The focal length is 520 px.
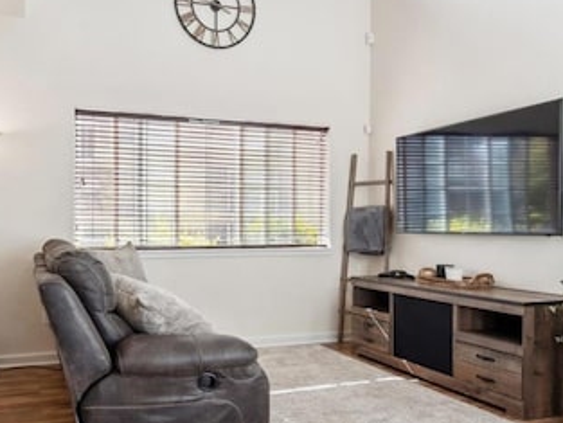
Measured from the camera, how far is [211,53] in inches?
176

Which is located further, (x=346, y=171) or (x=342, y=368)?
(x=346, y=171)

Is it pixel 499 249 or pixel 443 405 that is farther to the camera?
pixel 499 249

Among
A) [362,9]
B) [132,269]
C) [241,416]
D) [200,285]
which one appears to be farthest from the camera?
[362,9]

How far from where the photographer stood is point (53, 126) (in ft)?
12.6

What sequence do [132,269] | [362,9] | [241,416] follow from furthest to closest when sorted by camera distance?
[362,9] → [132,269] → [241,416]

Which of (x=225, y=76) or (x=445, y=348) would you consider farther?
(x=225, y=76)

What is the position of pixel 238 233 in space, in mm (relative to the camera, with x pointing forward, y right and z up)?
(4529, -397, -193)

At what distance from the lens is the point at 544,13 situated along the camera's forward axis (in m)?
3.68

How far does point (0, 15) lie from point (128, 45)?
3.21 feet

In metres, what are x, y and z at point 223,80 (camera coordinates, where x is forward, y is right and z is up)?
(4.52, -0.52, 1.11)

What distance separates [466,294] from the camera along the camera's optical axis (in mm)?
3465

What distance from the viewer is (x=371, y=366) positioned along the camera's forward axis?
13.1ft

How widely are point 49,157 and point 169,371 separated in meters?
2.52

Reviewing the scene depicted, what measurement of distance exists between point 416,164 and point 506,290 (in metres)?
1.21

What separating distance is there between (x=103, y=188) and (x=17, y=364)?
1.51 m

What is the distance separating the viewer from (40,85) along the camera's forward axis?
3810 mm

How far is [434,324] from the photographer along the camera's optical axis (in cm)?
367

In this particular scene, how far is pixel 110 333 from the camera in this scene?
6.65 ft

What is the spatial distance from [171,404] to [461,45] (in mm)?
3470

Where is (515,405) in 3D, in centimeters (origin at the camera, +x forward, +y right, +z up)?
(306, 124, -107)

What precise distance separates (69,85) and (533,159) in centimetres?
325

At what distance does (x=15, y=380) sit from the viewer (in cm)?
325
